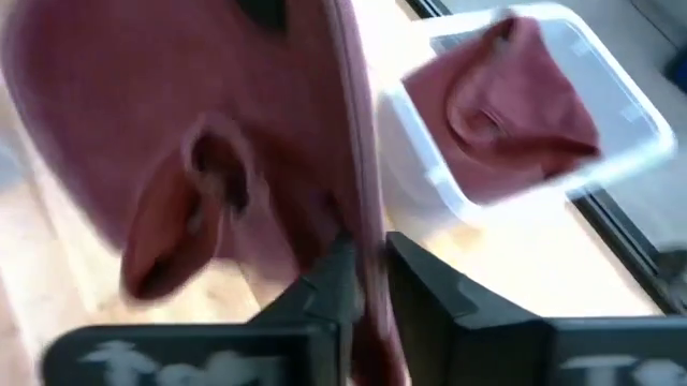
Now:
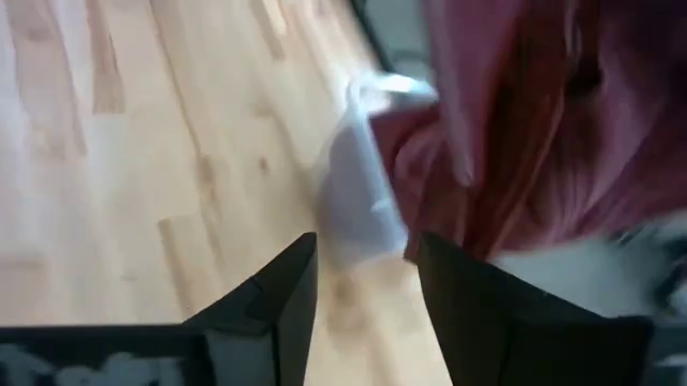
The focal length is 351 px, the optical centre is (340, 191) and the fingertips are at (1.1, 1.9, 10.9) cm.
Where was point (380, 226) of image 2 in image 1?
[442, 199]
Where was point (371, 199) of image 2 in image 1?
[427, 172]
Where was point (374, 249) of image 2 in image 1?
[440, 221]
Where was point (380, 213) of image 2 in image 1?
[439, 186]
